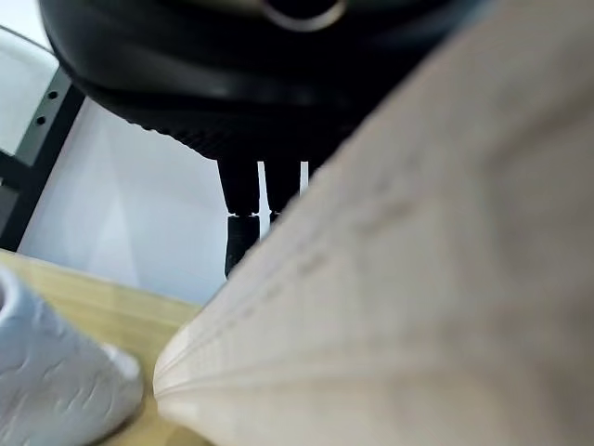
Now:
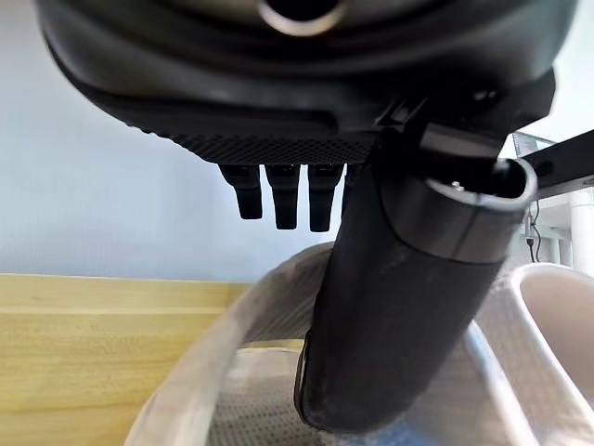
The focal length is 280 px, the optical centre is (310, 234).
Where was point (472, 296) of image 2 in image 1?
on the gripper
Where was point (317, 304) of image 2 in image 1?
on the gripper
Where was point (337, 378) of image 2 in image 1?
on the gripper
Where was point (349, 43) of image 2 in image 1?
on the gripper
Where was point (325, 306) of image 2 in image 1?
on the gripper
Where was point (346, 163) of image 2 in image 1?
on the gripper
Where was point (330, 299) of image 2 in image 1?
on the gripper
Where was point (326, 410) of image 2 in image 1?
on the gripper
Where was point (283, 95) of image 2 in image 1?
on the gripper
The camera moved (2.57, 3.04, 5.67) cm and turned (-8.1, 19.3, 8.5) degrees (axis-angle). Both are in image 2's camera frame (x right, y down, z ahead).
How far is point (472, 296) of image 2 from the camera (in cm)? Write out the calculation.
Same point in image 1: it moves with the camera, so can't triangulate
Estimated depth ≈ 5.8 cm
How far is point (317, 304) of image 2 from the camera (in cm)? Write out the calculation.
Same point in image 1: it moves with the camera, so can't triangulate
Estimated depth ≈ 7.7 cm
